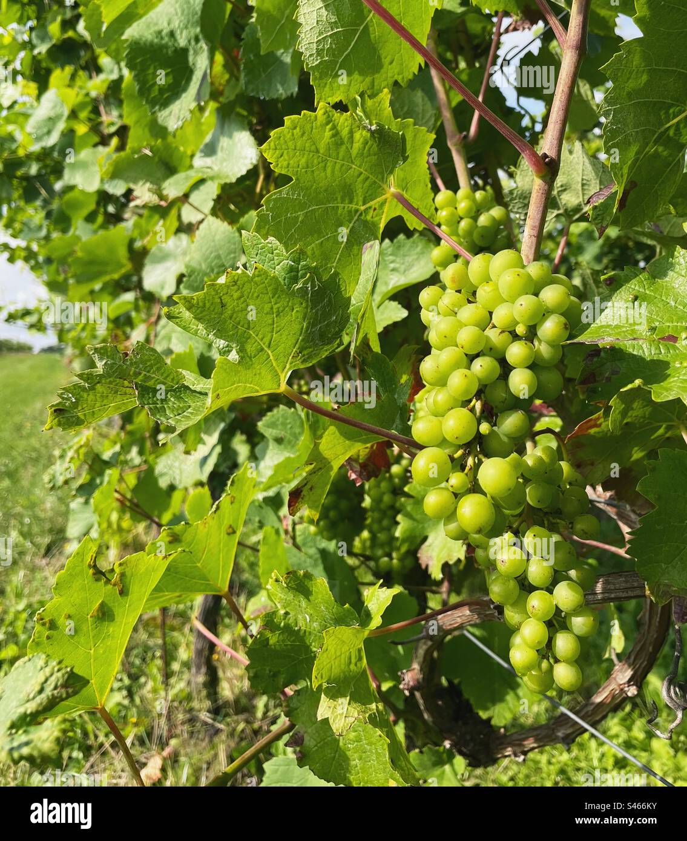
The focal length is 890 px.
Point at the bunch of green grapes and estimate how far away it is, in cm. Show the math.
Pixel: (505, 455)
Edge pixels: (475, 260), (546, 690)
Size in pixels = sqrt((546 - 475)^2 + (690 - 260)^2) = 436 px
Actual size: about 17.4 cm
Distance from the camera = focal length * actual size / size in pixels = 890 * 17.4 / 436 = 35.5 cm
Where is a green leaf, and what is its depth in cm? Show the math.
Pixel: (330, 187)
Edge pixels: (321, 268), (338, 112)
Size in pixels = sqrt((338 - 321)^2 + (268 - 112)^2) = 157 px
Actual size: about 7.0 cm
Distance from the camera = focal length * actual size / size in pixels = 890 * 7.0 / 157 = 39.7 cm
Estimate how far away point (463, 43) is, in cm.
58.2
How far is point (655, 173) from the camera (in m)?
0.364
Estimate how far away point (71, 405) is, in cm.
35.1
